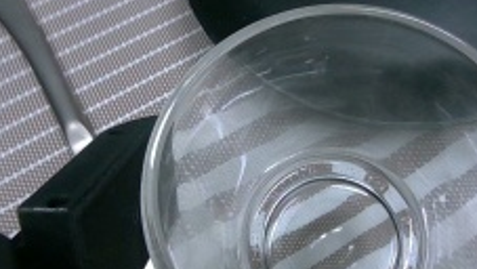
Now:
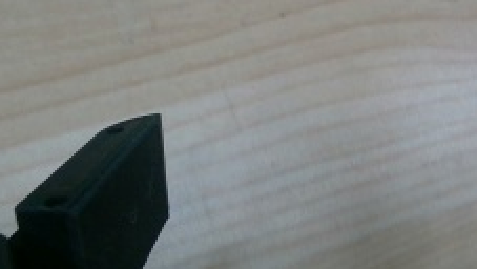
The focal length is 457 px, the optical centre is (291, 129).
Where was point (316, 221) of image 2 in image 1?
out of view
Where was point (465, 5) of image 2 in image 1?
out of view
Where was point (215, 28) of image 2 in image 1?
out of view
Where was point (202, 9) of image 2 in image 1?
out of view
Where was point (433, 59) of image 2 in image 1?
out of view
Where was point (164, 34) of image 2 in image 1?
out of view
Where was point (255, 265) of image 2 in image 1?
out of view
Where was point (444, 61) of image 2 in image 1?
out of view
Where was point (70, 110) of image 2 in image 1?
out of view
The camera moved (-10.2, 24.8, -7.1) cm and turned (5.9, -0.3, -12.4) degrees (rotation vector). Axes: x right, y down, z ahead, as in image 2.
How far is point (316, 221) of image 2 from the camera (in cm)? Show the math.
Same point in image 1: out of view, so can't triangulate
Depth by eye ≈ 12.7 cm
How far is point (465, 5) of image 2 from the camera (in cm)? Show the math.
Same point in image 1: out of view, so can't triangulate
Depth by eye ≈ 17.1 cm
